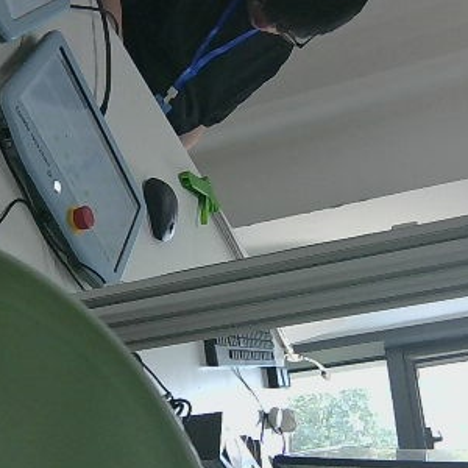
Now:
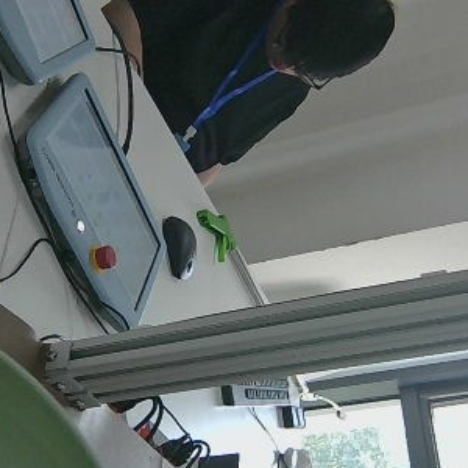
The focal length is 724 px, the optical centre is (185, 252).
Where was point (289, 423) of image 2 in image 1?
[274, 383]
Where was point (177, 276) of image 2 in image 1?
[158, 238]
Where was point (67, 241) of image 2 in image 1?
[44, 201]
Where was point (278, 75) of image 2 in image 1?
[260, 34]
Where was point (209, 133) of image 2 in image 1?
[191, 94]
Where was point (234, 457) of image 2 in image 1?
[217, 416]
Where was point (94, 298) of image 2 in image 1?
[72, 259]
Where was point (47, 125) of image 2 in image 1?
[21, 84]
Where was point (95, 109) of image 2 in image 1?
[71, 68]
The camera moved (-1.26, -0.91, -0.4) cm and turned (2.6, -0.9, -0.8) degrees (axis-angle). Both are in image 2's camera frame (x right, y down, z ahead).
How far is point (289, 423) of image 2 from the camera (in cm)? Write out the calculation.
In image 1: (274, 383)
Lens distortion: small
With the camera's turn undone = (274, 383) rotated by (-2.6, 0.9, 0.8) degrees = (284, 419)
Parallax in x = 284 - 289 = -5 px, too small to triangulate
Estimated depth ≈ 168.1 cm
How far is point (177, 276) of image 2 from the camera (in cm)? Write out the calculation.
In image 1: (158, 238)
Lens distortion: small
With the camera's turn undone = (158, 238) rotated by (-2.6, 0.9, 0.8) degrees = (169, 271)
Parallax in x = 169 - 177 = -8 px, too small to triangulate
Estimated depth ≈ 120.5 cm
